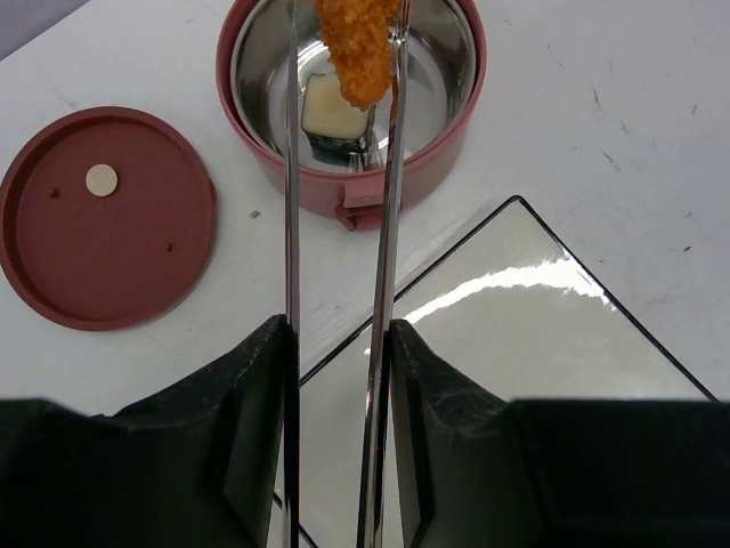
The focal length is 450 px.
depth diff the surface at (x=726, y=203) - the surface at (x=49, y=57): -5.7 centimetres
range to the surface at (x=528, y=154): 28.6 centimetres
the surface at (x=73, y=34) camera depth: 33.0 centimetres
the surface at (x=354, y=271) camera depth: 28.2 centimetres
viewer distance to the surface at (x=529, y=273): 25.7 centimetres
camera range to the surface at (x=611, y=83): 29.0 centimetres
